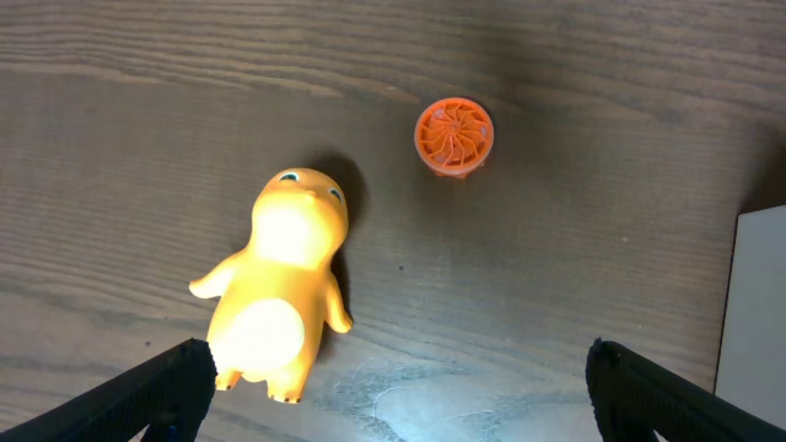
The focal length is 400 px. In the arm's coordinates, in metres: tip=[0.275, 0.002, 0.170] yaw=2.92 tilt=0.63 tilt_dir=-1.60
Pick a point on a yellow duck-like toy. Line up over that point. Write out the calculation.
Yellow duck-like toy: at (274, 284)
Going straight down, the gripper lands at: (431, 315)
Offset right in the picture ≈ -0.086 m
Offset up in the picture ≈ 0.019 m
Picture right, in the arm's axes = (cos(yaw), sin(yaw)) = (cos(2.92), sin(2.92)) = (-0.976, 0.220)
Picture up, in the arm's axes = (-sin(yaw), cos(yaw)) = (-0.220, -0.976)
Move = offset right * picture right + offset up * picture up = -0.086 * (-0.976, 0.220) + 0.019 * (-0.220, -0.976) = (0.080, -0.037) m
Goal = tip + move = (0.275, 0.002) + (0.080, -0.037) = (0.355, -0.035) m
Length of the move = sqrt(0.080^2 + (-0.037)^2) = 0.088 m
Lined up before the move (within 0.02 m)? 0.088 >= 0.02, so no
